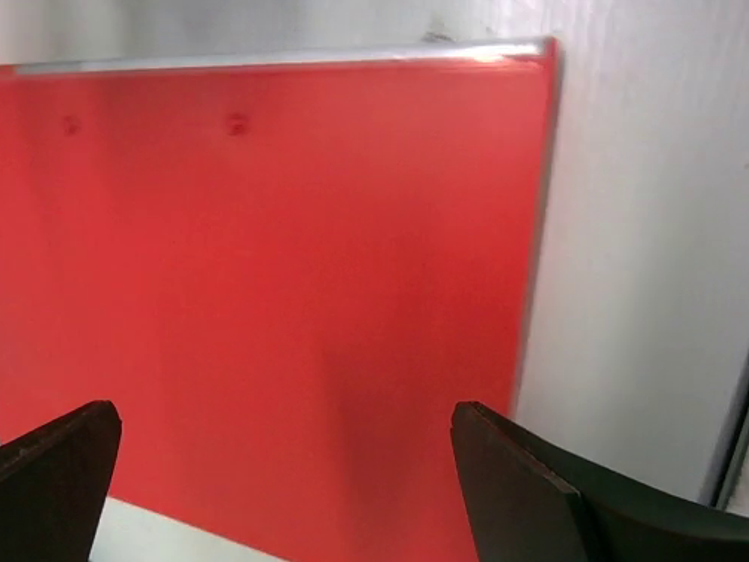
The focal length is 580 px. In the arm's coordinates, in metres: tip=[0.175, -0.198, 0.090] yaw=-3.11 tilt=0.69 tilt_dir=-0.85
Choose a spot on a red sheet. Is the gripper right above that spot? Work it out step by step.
Red sheet: pixel (274, 259)
Where the gripper would land: (402, 313)
Error right in the image ≈ -0.055 m
Error up in the image ≈ 0.017 m
Image right, in the arm's axes = (cos(yaw), sin(yaw)) = (cos(-3.11), sin(-3.11)) = (-1.000, -0.032)
Image up, in the arm's axes = (-sin(yaw), cos(yaw)) = (0.032, -1.000)
Move = error right × image right + error up × image up = -0.055 × (-1.000, -0.032) + 0.017 × (0.032, -1.000) = (0.056, -0.015) m
Goal = tip + move = (0.175, -0.198) + (0.056, -0.015) = (0.231, -0.213) m
Distance to move = √(0.056² + (-0.015)²) = 0.058 m
Lined up (within 0.02 m)? 0.058 ≥ 0.02, so no
